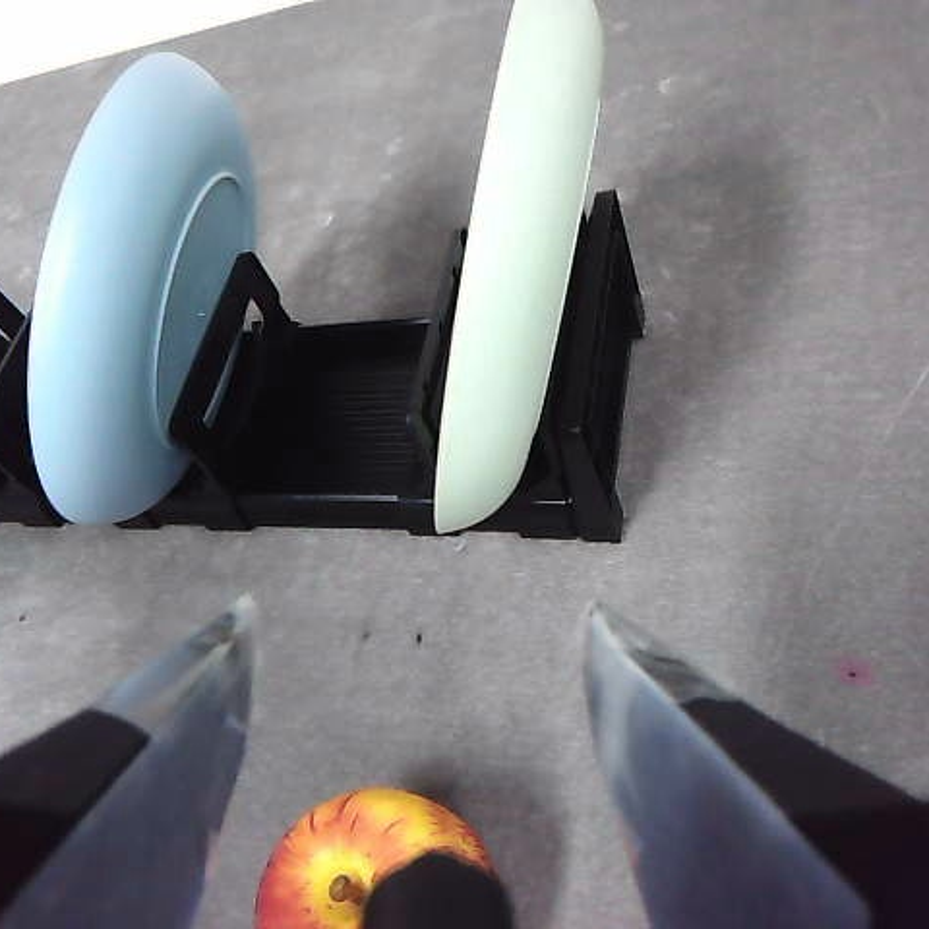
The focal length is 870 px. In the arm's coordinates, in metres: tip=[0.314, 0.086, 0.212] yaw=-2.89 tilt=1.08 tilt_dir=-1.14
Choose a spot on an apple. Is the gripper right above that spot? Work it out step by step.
Apple: pixel (364, 833)
Spot straight below the gripper: (610, 919)
Offset right in the image ~ -0.062 m
Offset up in the image ~ 0.014 m
Image right, in the arm's axes = (cos(yaw), sin(yaw)) = (cos(-2.89), sin(-2.89)) = (-0.969, -0.249)
Image up, in the arm's axes = (-sin(yaw), cos(yaw)) = (0.249, -0.969)
Move = offset right * image right + offset up * image up = -0.062 * (-0.969, -0.249) + 0.014 * (0.249, -0.969) = (0.064, 0.002) m
New position = tip + move = (0.314, 0.086) + (0.064, 0.002) = (0.378, 0.088) m
Length of the move = sqrt(0.064**2 + 0.002**2) = 0.064 m
Lined up (within 0.02 m)? 0.064 >= 0.02, so no
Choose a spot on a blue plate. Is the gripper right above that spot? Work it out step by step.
Blue plate: pixel (155, 211)
Spot straight below the gripper: (610, 919)
Offset right in the image ~ -0.107 m
Offset up in the image ~ 0.192 m
Image right, in the arm's axes = (cos(yaw), sin(yaw)) = (cos(-2.89), sin(-2.89)) = (-0.969, -0.249)
Image up, in the arm's axes = (-sin(yaw), cos(yaw)) = (0.249, -0.969)
Move = offset right * image right + offset up * image up = -0.107 * (-0.969, -0.249) + 0.192 * (0.249, -0.969) = (0.151, -0.159) m
New position = tip + move = (0.314, 0.086) + (0.151, -0.159) = (0.465, -0.073) m
Length of the move = sqrt(0.151**2 + (-0.159)**2) = 0.219 m
Lined up (within 0.02 m)? 0.219 >= 0.02, so no
